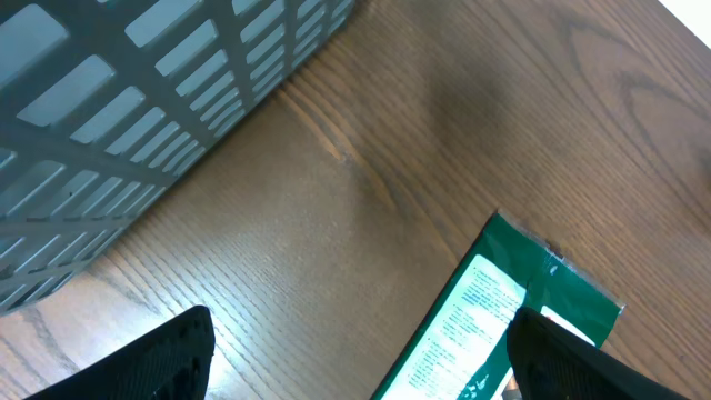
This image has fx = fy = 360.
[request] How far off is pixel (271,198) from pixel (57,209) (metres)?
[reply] 0.157
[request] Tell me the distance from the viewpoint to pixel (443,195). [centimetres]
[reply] 31.1
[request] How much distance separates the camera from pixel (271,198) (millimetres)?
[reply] 291
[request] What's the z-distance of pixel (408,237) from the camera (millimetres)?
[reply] 303
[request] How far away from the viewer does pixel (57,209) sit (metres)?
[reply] 0.142
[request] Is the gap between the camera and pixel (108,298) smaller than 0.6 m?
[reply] Yes.
